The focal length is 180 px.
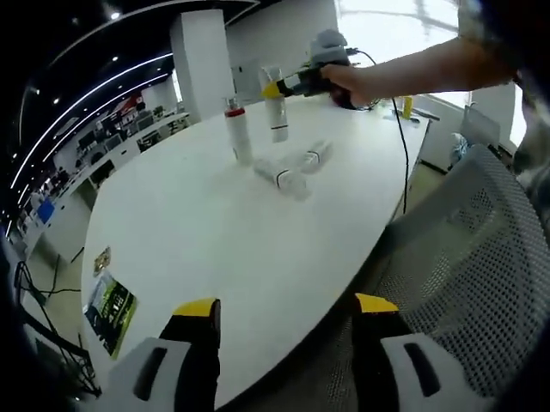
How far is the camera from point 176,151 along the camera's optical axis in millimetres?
586

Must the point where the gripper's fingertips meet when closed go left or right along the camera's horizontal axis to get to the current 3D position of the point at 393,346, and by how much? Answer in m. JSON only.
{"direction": "right", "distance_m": 0.046}

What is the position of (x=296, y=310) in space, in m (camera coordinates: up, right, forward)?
(-0.094, 0.013, 0.166)

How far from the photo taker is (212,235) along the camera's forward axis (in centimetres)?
25.2

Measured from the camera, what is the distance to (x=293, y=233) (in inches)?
9.43

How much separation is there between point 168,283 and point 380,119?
892 millimetres

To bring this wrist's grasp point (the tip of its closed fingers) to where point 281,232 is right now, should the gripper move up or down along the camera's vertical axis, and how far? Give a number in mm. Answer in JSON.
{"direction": "up", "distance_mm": 31}

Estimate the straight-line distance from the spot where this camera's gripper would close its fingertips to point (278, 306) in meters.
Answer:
0.062

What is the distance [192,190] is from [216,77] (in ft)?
9.136

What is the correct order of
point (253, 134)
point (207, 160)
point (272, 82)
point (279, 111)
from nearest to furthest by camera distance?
point (272, 82)
point (279, 111)
point (207, 160)
point (253, 134)

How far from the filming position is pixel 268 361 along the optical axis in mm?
130

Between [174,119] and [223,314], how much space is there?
2621 millimetres

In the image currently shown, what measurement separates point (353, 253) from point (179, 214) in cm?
29.8

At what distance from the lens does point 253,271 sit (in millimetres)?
205

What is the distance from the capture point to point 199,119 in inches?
88.66

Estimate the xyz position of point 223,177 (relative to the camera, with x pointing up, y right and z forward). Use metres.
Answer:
(0.087, -0.131, 0.371)

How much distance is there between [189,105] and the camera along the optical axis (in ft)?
7.106

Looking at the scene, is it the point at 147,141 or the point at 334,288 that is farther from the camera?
the point at 147,141

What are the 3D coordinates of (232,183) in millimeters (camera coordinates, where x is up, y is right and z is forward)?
(68, -102, 348)

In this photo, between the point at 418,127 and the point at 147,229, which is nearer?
the point at 147,229

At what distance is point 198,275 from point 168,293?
0.052 metres

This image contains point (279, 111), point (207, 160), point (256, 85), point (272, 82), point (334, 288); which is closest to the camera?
point (334, 288)

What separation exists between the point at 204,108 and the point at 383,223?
288.2cm

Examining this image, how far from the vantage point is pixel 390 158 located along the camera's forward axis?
36.9 cm

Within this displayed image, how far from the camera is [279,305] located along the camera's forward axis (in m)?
0.172

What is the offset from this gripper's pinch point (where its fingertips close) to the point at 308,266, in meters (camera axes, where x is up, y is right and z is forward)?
(-0.006, 0.030, 0.077)

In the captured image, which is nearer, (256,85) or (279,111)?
(279,111)
